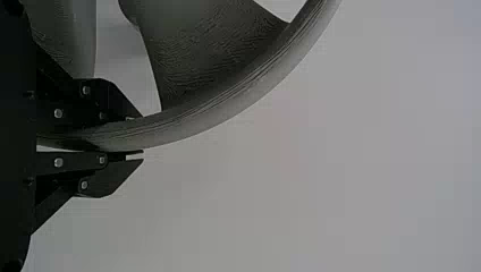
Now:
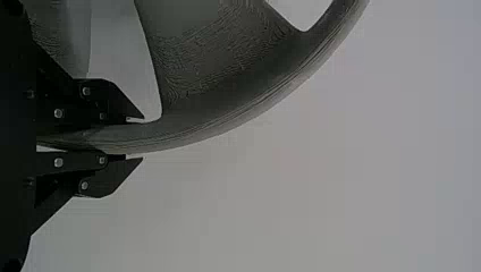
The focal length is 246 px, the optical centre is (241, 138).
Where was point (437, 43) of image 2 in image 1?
[362, 91]
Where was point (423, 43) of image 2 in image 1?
[353, 91]
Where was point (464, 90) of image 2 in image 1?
[383, 126]
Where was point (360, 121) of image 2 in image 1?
[308, 147]
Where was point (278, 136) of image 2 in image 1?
[245, 158]
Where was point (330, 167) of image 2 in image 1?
[286, 182]
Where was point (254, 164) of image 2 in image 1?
[226, 180]
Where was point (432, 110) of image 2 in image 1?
[361, 140]
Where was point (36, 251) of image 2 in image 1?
[34, 253]
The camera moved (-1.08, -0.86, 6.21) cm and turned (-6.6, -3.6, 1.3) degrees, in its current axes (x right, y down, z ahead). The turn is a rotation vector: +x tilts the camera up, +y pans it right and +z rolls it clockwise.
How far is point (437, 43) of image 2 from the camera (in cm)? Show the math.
Match in image 1: (362, 91)
Lens distortion: small
Corrected for the turn = (362, 91) rotated by (6.6, 3.6, -1.3) degrees = (384, 55)
Disparity in x = 384 − 437 = -53 px
Pixels from centre = 384 − 241 = 143 px
Depth = (focal length × move right − pixels from centre × move ahead) / disparity = (246 × (-1.08) − 143 × 6.21) / (-53) = (-265.68 − 888.03) / (-53) = -1153.71 / (-53) = 21.8 cm
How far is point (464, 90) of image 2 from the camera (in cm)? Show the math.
Match in image 1: (383, 126)
Lens distortion: small
Corrected for the turn = (383, 126) rotated by (6.6, 3.6, -1.3) degrees = (406, 93)
Disparity in x = 406 − 464 = -58 px
Pixels from centre = 406 − 241 = 165 px
Depth = (focal length × move right − pixels from centre × move ahead) / disparity = (246 × (-1.08) − 165 × 6.21) / (-58) = (-265.68 − 1024.65) / (-58) = -1290.33 / (-58) = 22.2 cm
